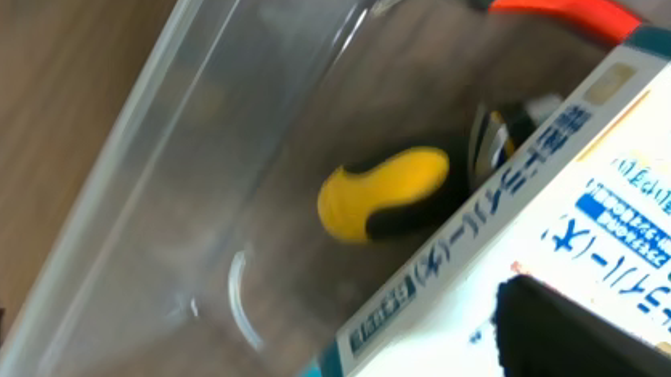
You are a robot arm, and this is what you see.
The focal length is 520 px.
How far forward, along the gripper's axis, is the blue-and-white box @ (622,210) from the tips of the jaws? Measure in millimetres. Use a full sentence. Along the tool axis, the blue-and-white box @ (622,210) sits beyond the tool tip by 29 millimetres.
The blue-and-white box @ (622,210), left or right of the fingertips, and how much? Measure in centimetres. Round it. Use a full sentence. The lateral shift required before the jaws line up with the blue-and-white box @ (622,210) is 9 centimetres to the right.
